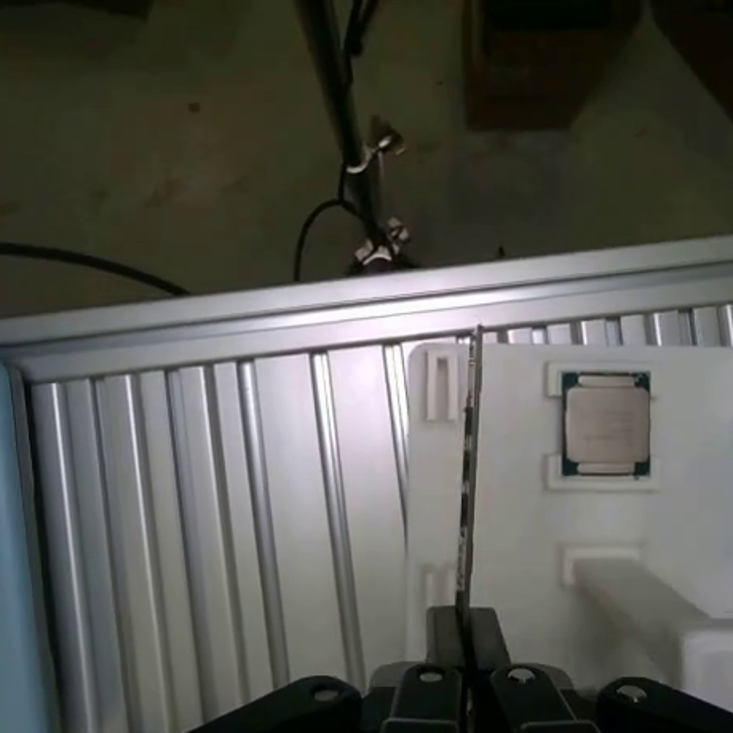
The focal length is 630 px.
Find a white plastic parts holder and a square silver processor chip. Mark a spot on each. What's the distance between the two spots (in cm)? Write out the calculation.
White plastic parts holder: at (519, 529), depth ≈ 32.7 cm
Square silver processor chip: at (607, 427), depth ≈ 31.6 cm
Difference across the image ≈ 6.9 cm
Depth difference = 32.7 - 31.6 = 1.1 cm
Straight-line distance = √(difference across the image² + depth difference²) = √(6.9² + 1.1²) = 7.0 cm
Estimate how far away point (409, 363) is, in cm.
33.3
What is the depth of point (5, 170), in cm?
122.6
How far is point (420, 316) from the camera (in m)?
0.34
